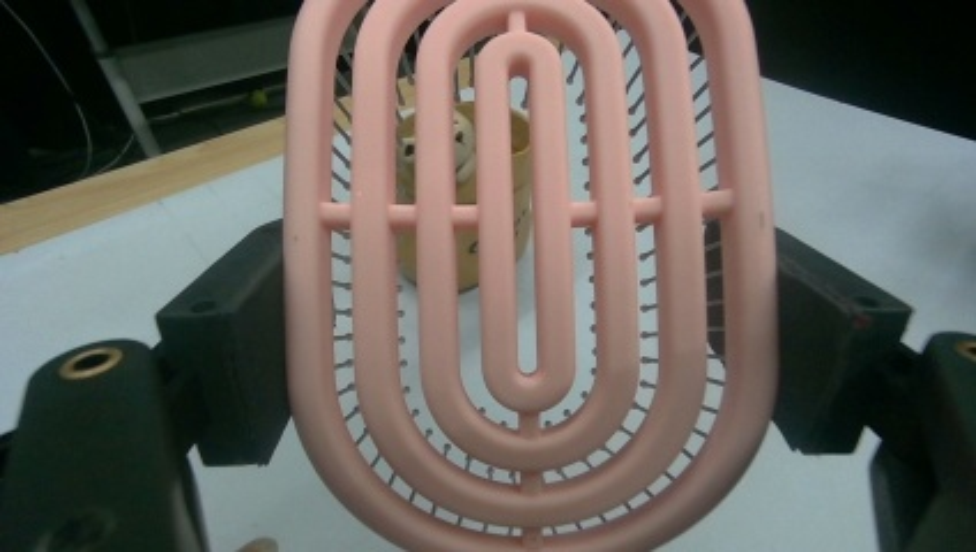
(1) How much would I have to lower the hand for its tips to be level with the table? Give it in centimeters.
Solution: 12.9
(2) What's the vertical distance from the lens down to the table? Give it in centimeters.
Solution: 20.0
